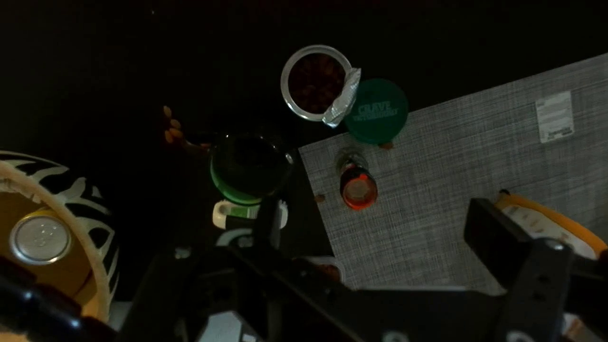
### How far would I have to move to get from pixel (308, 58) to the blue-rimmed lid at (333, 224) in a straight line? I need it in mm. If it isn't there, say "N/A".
N/A

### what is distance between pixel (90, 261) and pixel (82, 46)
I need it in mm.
about 275 millimetres

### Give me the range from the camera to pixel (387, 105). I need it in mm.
about 464 millimetres

